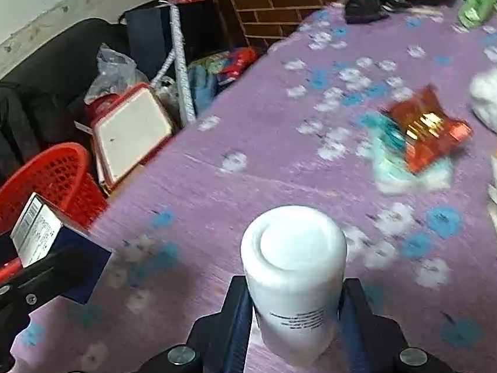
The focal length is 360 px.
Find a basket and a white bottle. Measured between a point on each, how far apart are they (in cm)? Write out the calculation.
Basket: at (47, 176), depth ≈ 41.3 cm
White bottle: at (296, 276), depth ≈ 10.9 cm
Difference across the image ≈ 34.2 cm
Depth difference = 41.3 − 10.9 = 30.4 cm
Distance = √(difference across the image² + depth difference²) = √(34.2² + 30.4²) = 45.8 cm
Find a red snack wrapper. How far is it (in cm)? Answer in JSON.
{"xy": [425, 129], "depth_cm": 23.3}
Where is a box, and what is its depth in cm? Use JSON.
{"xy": [47, 241], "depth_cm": 14.4}
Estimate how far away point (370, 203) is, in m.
0.250
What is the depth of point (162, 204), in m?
0.311
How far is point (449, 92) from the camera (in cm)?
32.0
